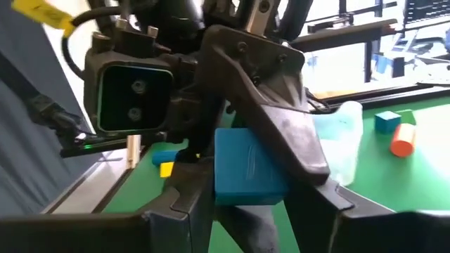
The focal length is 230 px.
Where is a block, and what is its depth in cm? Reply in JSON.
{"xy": [246, 172], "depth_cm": 9.4}
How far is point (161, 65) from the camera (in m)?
0.14
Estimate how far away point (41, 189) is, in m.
1.88
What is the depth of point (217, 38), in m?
0.11
